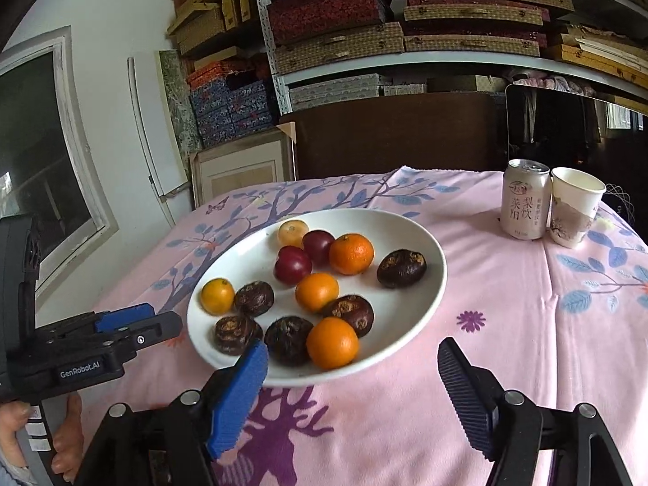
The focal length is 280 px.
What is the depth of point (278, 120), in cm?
115.7
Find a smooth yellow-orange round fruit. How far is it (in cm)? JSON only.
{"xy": [333, 346], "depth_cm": 17.8}
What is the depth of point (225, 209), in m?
0.55
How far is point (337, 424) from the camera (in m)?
0.17
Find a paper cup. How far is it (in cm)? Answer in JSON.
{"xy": [578, 191], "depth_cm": 21.8}
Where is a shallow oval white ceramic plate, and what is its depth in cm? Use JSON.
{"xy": [403, 311], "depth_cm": 23.2}
